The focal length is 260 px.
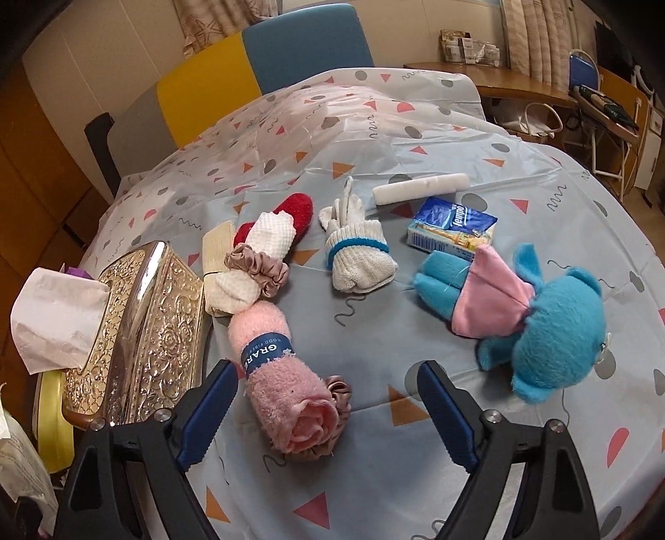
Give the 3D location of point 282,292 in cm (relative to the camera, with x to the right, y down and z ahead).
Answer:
(-4.2, 0.2, 24.3)

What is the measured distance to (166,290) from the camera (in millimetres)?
181

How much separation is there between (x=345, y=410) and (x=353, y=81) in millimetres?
684

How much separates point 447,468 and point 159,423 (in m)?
0.164

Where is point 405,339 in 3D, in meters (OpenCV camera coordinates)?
(0.060, 0.037, 0.184)

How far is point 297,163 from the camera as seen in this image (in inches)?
14.36

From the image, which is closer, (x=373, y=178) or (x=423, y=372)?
(x=423, y=372)

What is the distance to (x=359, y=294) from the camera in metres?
0.219

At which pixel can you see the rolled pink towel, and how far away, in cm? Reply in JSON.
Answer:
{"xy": [287, 386], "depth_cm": 13.1}

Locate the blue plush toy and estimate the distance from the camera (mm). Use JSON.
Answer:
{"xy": [545, 328], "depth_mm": 99}

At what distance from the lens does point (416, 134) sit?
33.4cm

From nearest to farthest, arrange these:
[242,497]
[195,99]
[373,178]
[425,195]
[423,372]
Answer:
[423,372], [242,497], [425,195], [373,178], [195,99]

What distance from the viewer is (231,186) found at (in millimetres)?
433

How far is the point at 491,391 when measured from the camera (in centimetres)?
14.2

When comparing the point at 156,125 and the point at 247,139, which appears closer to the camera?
the point at 247,139

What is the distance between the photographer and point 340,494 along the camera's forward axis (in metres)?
0.131

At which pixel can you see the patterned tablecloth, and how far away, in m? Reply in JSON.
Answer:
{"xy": [416, 137], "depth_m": 0.331}

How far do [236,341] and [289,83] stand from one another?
2.679 ft

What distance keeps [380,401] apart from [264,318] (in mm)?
103

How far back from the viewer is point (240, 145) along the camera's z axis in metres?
0.527
